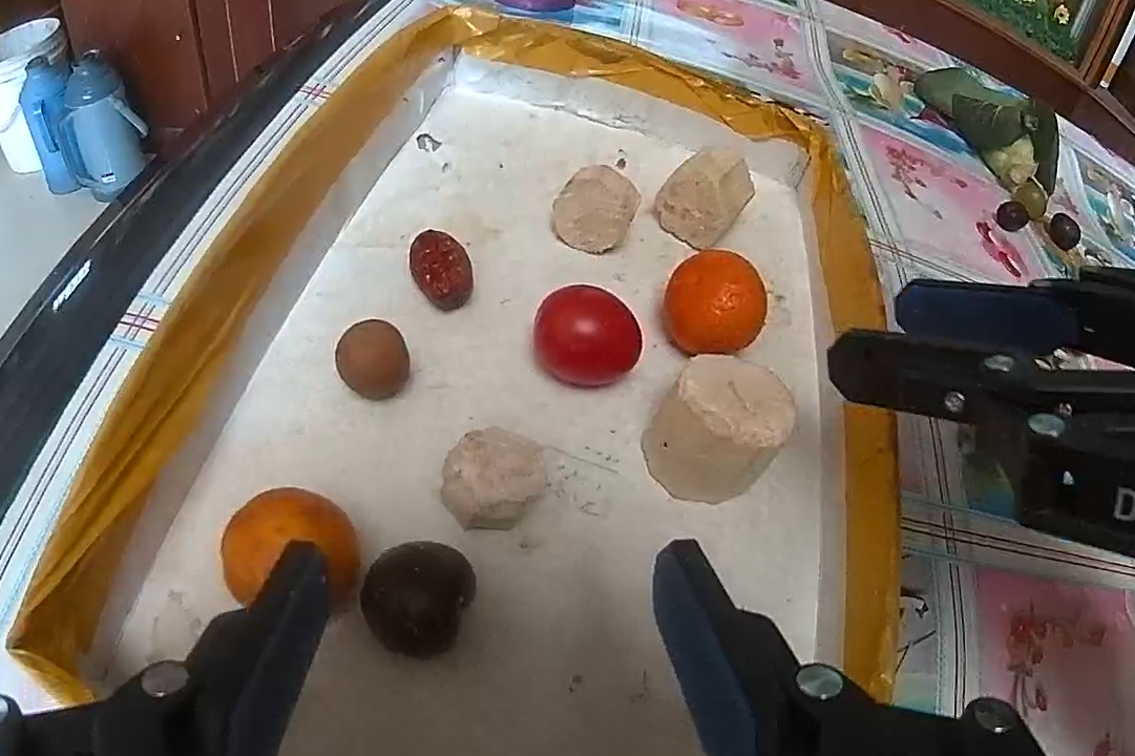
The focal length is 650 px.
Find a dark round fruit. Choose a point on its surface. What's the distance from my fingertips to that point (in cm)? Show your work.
Where the fingertips would meet: at (487, 552), depth ~ 13.1 cm
Dark round fruit: at (420, 587), depth ~ 13.8 cm
Ahead = object depth - fingertip depth = 13.8 - 13.1 = 0.7 cm
Right of the fingertips ~ -1.5 cm
Down from the fingertips ~ 1.0 cm
Total distance = sqrt(ahead**2 + right**2 + down**2) = sqrt(0.7**2 + (-1.5)**2 + 1.0**2) = 1.9 cm
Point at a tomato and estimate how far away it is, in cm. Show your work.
Position in the image: (589, 340)
Edges: (533, 335), (640, 335)
Apparent size = 640 - 533 = 107 px
True size ~ 3.2 cm
Depth = focal length * true size / apparent size = 650 * 3.2 / 107 = 19.4 cm
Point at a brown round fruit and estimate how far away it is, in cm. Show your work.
Position in the image: (373, 359)
Edges: (372, 319), (372, 399)
Apparent size = 399 - 319 = 80 px
True size ~ 2.2 cm
Depth = focal length * true size / apparent size = 650 * 2.2 / 80 = 17.9 cm
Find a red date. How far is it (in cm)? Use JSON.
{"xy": [443, 274], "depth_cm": 20.3}
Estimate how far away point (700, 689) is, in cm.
8.5
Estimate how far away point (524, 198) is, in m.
0.25
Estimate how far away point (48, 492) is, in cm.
15.8
